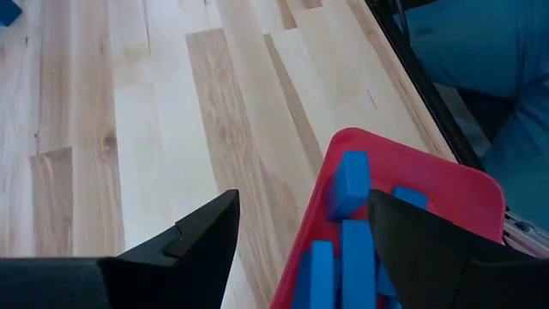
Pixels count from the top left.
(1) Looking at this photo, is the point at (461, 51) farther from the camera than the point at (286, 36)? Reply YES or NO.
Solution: YES
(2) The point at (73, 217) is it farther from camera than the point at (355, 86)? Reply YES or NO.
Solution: NO
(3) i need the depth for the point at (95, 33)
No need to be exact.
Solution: 331 mm
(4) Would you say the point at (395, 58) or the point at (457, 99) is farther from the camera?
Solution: the point at (457, 99)
